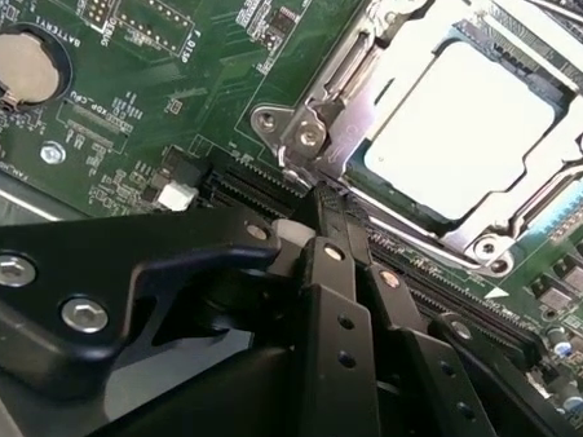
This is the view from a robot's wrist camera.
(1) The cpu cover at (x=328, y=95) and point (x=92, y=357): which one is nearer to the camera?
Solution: point (x=92, y=357)
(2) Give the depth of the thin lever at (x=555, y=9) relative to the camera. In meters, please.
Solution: 0.133 meters
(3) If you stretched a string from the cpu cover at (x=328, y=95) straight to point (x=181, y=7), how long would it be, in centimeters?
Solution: 4.6 centimeters
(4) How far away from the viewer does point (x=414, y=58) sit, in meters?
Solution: 0.137 meters
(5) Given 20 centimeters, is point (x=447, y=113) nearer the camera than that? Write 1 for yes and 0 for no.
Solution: 1
